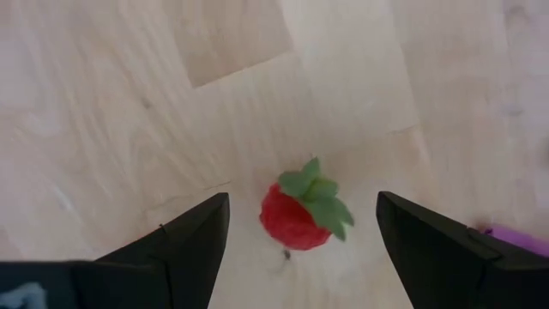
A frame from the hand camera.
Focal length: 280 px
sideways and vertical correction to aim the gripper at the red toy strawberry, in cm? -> Right by 0.2 cm, down by 1.1 cm.
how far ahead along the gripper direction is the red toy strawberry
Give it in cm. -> 0.8 cm.
